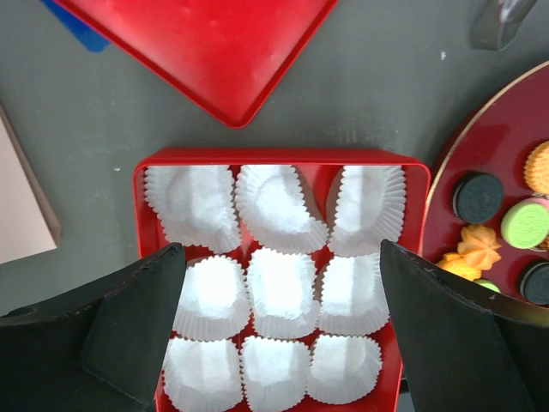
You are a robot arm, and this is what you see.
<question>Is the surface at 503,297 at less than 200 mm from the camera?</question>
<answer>yes</answer>
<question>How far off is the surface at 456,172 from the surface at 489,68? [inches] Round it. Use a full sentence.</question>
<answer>The distance of the surface at 489,68 from the surface at 456,172 is about 4 in.</answer>
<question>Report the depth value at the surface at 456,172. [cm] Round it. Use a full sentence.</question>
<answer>Looking through the camera, the surface at 456,172 is about 30 cm away.</answer>
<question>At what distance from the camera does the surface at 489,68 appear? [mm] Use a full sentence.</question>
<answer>The distance between the lens and the surface at 489,68 is 279 mm.</answer>
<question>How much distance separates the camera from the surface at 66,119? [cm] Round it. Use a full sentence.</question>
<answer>The surface at 66,119 appears at a camera distance of 25 cm.</answer>
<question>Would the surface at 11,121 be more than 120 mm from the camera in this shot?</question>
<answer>yes</answer>
